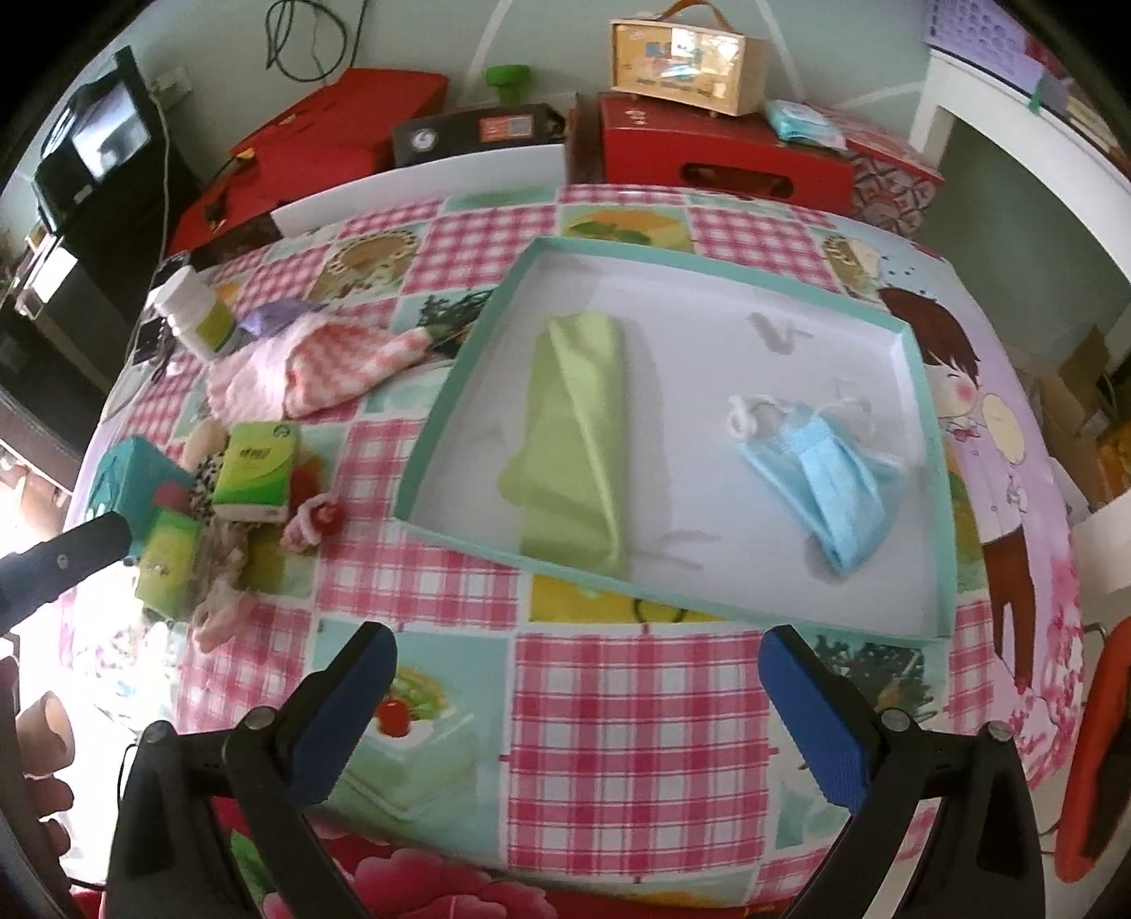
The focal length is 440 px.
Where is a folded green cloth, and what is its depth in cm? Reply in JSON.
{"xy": [580, 439], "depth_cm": 23.3}
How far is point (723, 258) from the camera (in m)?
0.306
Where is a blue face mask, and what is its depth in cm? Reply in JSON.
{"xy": [828, 488], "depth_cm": 19.2}
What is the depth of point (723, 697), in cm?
18.0
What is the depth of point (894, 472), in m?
0.190
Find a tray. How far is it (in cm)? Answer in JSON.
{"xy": [941, 538], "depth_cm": 17.8}
